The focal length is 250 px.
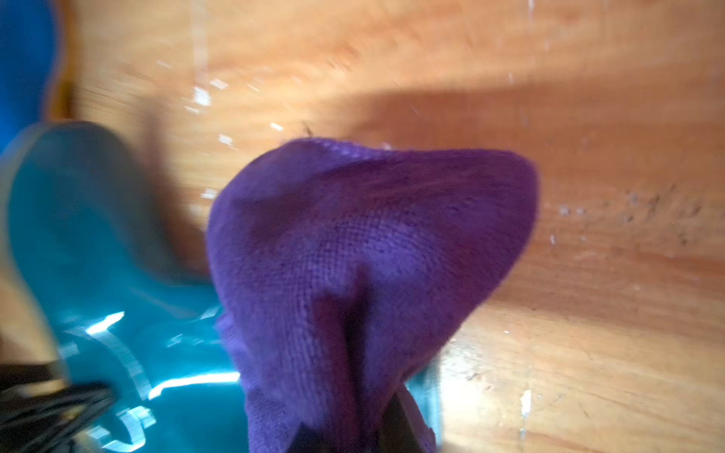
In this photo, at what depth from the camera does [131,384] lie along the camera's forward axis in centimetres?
19.0

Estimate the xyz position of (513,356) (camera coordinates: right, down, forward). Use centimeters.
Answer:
(8.5, 6.7, 13.7)

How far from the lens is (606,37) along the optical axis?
0.120 meters

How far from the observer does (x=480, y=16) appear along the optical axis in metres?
0.140

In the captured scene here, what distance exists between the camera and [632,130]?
11.8 cm

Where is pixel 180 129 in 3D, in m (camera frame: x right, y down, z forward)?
(-0.160, -0.080, 0.230)

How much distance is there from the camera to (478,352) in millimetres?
143

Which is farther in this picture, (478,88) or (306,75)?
(306,75)

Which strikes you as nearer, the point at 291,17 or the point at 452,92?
the point at 452,92

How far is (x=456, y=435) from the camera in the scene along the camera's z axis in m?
0.149

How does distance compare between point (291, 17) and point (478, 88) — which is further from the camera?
point (291, 17)

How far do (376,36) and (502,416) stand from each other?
0.222 m

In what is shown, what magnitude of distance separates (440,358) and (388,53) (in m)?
0.177

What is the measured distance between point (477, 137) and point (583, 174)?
0.053 meters

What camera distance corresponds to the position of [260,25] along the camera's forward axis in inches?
7.65

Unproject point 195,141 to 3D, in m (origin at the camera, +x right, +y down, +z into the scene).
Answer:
(-0.141, -0.067, 0.222)

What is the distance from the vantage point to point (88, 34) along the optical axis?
28.2cm

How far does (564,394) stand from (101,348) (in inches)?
11.57

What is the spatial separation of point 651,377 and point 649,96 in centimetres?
12.0

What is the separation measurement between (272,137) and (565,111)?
0.182 metres

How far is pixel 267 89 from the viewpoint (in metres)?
0.194
